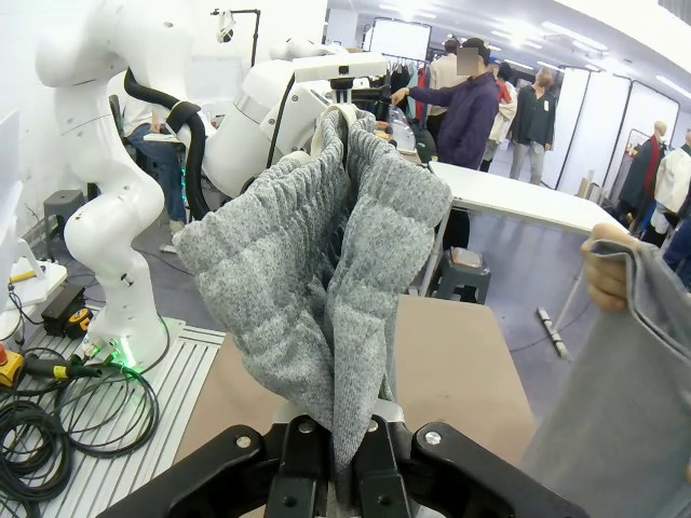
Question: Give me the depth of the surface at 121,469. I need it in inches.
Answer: ~22.5 in

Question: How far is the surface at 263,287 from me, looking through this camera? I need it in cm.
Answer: ~9.6 cm

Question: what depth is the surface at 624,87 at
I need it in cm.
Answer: ~370.4 cm

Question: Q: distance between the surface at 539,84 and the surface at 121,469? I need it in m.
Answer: ~4.592 m

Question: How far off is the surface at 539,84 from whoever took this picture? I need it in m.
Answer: ~3.567 m

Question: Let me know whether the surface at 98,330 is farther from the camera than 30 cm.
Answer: yes

